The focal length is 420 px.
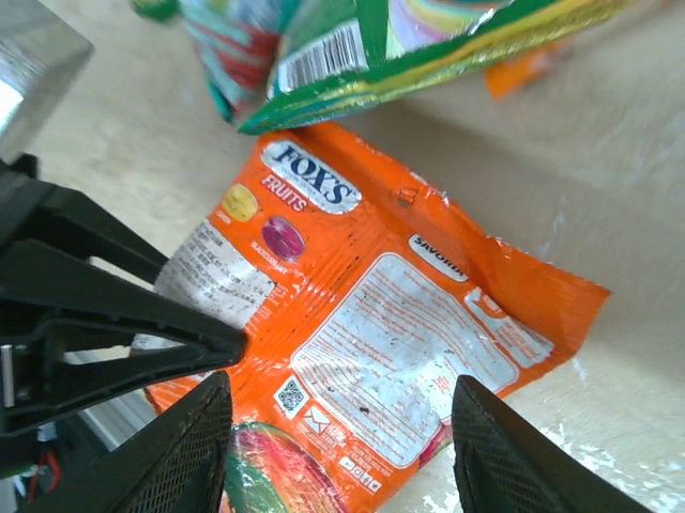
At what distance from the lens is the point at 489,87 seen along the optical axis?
0.573 ft

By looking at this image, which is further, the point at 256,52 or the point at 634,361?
the point at 256,52

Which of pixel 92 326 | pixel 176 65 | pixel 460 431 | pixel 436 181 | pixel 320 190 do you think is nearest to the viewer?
pixel 460 431

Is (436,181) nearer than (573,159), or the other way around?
(573,159)

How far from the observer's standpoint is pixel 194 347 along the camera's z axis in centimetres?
15.2

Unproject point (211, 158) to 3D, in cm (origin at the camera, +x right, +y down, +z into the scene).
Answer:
(-8.3, -6.2, 27.1)

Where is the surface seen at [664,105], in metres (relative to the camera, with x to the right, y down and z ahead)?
(0.110, -0.051, 0.142)

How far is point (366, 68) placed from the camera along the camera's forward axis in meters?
0.14

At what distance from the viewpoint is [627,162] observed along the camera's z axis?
14.7 centimetres

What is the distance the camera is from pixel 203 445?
76 millimetres

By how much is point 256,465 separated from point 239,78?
182mm

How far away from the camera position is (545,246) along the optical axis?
6.29 inches

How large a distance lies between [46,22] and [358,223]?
9.7cm

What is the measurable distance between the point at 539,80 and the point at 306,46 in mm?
92

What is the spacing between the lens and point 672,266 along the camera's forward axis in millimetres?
138

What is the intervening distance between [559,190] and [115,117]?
33.7 cm

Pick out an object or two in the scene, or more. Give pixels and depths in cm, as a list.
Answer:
- orange packet (375, 322): 14.2 cm
- green packet (322, 55): 14.9 cm

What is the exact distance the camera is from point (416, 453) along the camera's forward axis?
14.7 centimetres
